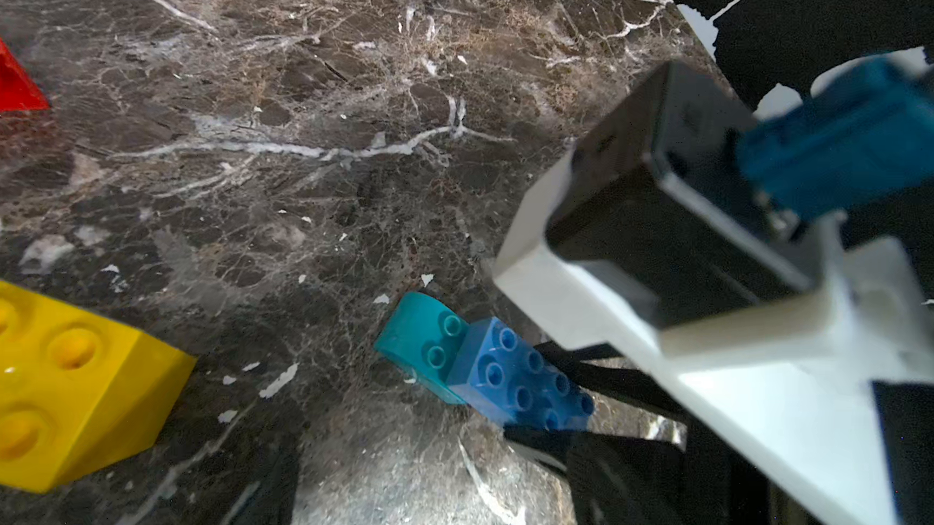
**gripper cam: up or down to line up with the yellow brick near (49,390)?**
up

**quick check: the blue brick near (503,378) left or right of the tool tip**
right

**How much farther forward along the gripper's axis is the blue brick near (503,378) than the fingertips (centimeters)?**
4.7

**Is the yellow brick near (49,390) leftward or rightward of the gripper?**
left

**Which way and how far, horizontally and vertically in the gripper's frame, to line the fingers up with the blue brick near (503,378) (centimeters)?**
right by 3.1; down by 2.6

